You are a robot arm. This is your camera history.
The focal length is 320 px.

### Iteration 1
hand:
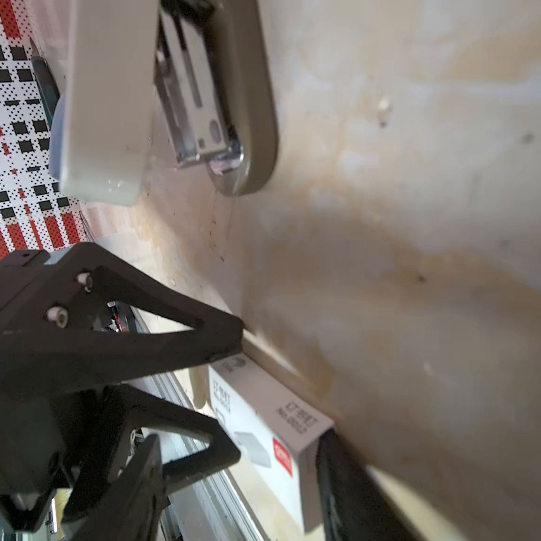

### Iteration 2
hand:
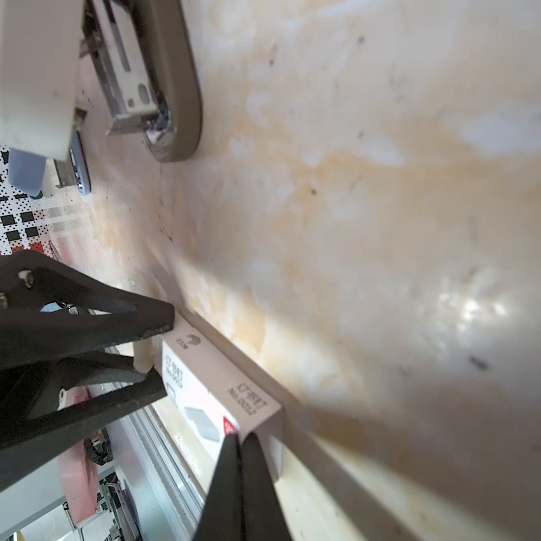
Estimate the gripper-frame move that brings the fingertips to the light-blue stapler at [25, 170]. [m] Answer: left: 0.133 m, up: 0.053 m and forward: 0.150 m
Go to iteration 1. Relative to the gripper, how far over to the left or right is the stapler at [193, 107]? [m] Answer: left: 0.009 m
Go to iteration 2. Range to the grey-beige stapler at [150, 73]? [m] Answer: 0.087 m
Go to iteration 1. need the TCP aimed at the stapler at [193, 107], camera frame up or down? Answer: up
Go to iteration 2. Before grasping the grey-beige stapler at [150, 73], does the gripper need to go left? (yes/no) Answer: yes
